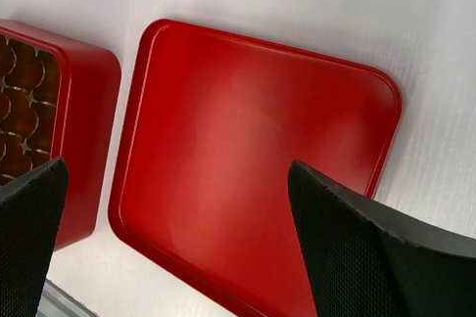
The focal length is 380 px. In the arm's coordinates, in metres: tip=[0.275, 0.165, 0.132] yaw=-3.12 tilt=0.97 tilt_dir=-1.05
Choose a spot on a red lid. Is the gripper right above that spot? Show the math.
Red lid: at (261, 173)
Spot straight below the gripper: (285, 142)
Error right in the image ≈ -0.016 m
Error up in the image ≈ -0.023 m
Image right, in the arm's axes = (cos(yaw), sin(yaw)) = (cos(-3.12), sin(-3.12)) = (-1.000, -0.022)
Image up, in the arm's axes = (-sin(yaw), cos(yaw)) = (0.022, -1.000)
Move = error right × image right + error up × image up = -0.016 × (-1.000, -0.022) + (-0.023) × (0.022, -1.000) = (0.015, 0.023) m
New position = tip + move = (0.275, 0.165) + (0.015, 0.023) = (0.290, 0.188) m
Distance to move = √(0.015² + 0.023²) = 0.027 m
Lined up (within 0.02 m)? 0.027 ≥ 0.02, so no
